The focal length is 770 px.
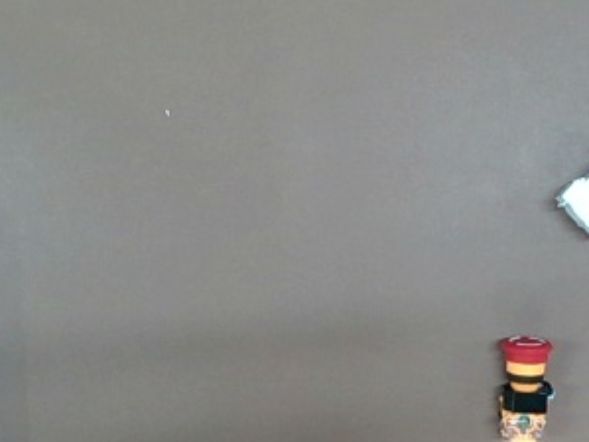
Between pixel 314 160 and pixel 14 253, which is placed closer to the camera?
pixel 314 160

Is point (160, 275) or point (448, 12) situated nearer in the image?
point (448, 12)

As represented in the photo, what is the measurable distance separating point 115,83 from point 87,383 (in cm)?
23.6

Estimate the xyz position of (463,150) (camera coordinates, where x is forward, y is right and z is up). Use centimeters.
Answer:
(57.8, 12.9, 5.3)

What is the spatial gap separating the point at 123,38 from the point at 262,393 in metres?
0.293

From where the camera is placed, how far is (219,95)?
0.614 m

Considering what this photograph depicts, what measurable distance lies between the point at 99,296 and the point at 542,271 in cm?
34.9

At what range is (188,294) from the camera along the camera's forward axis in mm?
619

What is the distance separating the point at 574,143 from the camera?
22.11 inches

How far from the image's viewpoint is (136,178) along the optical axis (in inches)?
24.68

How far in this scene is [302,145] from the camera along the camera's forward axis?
1.975ft

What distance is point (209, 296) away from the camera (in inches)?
24.22

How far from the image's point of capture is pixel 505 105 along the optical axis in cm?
57.2

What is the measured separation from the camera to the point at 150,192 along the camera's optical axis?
62.5 cm

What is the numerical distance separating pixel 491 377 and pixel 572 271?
10.4cm

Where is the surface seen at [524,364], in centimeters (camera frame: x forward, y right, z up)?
(53.9, 16.9, -10.5)

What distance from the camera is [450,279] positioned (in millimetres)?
579

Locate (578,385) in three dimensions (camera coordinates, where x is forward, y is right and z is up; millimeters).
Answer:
(558, 219, -127)

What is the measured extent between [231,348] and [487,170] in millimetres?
243

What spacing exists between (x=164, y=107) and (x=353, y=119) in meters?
0.146

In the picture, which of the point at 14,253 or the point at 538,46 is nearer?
the point at 538,46
